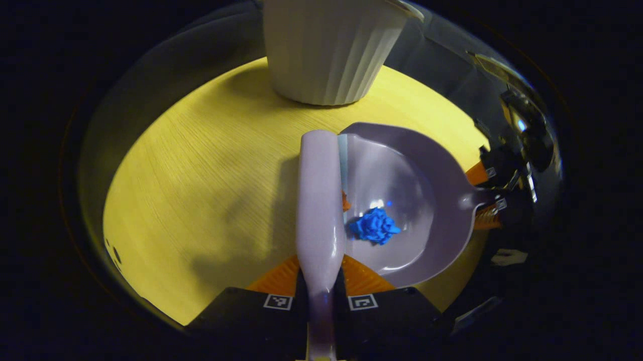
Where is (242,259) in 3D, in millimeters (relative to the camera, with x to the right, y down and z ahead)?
(-80, 88, 133)

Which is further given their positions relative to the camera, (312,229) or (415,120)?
(415,120)

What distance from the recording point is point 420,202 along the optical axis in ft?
0.554

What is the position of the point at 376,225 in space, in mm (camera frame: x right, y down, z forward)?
(54, 47, 145)

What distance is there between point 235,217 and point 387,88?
36.7cm

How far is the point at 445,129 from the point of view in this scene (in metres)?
0.235

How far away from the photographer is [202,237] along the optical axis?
132 millimetres

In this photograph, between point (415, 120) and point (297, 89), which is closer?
point (297, 89)

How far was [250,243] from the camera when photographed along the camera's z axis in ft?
0.459

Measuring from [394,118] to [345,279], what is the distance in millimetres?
258

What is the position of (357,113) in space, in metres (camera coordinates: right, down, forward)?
(0.055, -0.120, 0.216)

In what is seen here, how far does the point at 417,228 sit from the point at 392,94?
0.919 feet

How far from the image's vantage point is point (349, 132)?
17.8 cm

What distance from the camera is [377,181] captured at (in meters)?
0.174

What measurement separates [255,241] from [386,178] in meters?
0.162

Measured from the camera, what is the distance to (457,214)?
0.453 feet

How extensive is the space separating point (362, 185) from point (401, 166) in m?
0.063

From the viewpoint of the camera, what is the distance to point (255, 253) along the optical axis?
0.137 m

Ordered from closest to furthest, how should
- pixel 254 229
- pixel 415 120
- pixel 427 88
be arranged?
1. pixel 254 229
2. pixel 415 120
3. pixel 427 88

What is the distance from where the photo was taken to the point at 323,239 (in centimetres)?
10.0

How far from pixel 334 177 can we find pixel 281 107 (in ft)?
0.537

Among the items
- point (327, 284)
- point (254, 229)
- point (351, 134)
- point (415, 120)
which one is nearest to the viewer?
point (327, 284)

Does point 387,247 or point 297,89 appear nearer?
point 387,247
